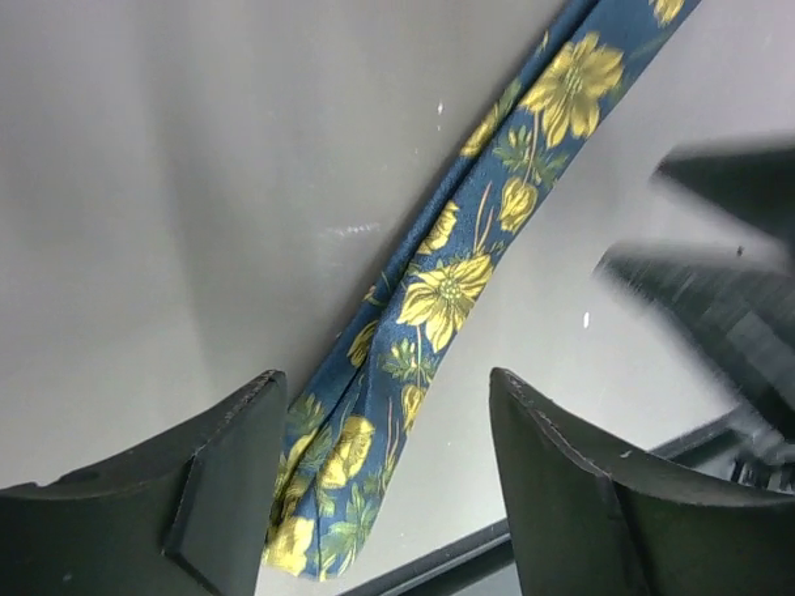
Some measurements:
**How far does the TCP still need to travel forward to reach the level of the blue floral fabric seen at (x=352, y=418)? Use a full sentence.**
The blue floral fabric seen at (x=352, y=418) lies ahead of the gripper tips, along the gripper axis, by 0.3 inches.

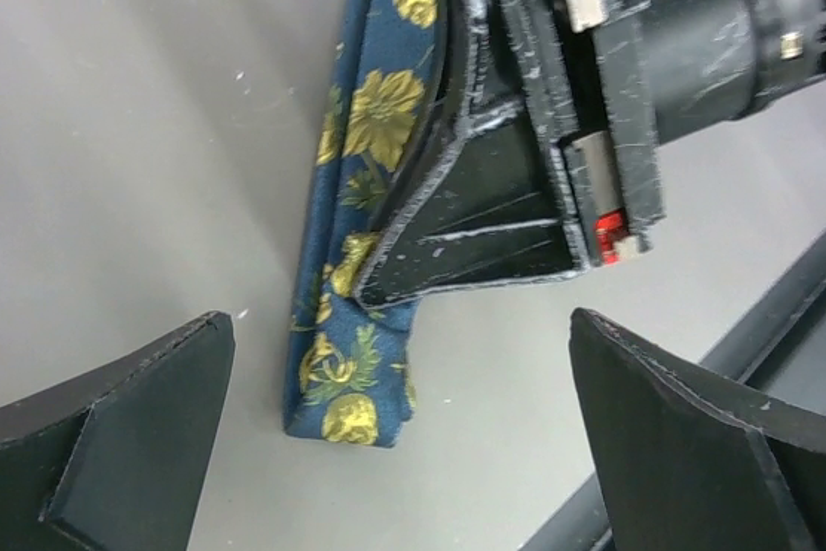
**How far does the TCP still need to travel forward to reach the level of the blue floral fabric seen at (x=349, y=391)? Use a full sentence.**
The blue floral fabric seen at (x=349, y=391) lies ahead of the gripper tips, along the gripper axis, by 0.4 inches.

